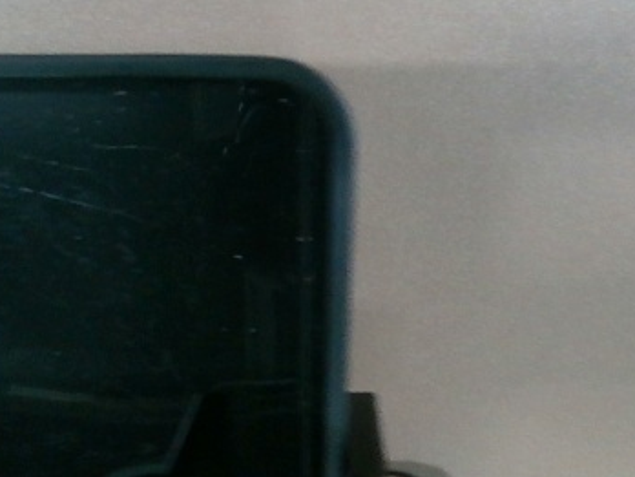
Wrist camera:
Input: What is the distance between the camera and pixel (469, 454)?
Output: 249 mm
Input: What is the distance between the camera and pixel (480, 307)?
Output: 232 mm
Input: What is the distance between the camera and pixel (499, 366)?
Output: 239 mm
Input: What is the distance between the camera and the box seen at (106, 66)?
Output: 184 mm
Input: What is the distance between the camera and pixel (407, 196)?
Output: 220 mm
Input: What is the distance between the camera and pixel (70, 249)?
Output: 196 mm
